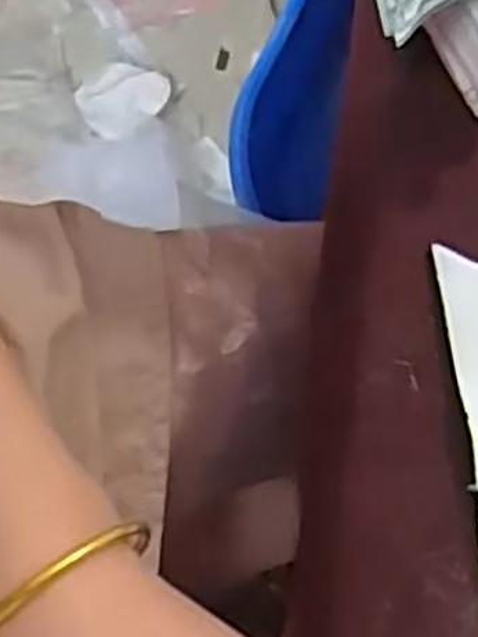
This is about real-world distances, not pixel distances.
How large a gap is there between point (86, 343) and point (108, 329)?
0.011 m

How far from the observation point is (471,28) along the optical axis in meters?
0.342

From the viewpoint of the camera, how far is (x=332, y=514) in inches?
13.59

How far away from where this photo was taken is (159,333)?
426mm

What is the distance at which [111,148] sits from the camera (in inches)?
41.82

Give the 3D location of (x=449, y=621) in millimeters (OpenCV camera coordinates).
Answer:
(71, 101, 327)

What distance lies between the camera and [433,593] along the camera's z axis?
330 millimetres

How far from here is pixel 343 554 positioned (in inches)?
13.34

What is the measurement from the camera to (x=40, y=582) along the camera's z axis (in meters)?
0.212

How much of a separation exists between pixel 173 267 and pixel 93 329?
0.057 m

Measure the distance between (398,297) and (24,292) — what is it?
0.549 ft

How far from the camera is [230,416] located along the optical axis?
0.442 meters

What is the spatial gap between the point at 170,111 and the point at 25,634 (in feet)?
3.041

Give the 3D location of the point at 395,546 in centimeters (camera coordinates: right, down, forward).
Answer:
(5.4, 7.8, 33.5)

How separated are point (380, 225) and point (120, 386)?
0.138 metres

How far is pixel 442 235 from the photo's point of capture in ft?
1.156

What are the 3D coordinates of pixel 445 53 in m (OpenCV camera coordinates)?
(0.075, -0.096, 0.355)
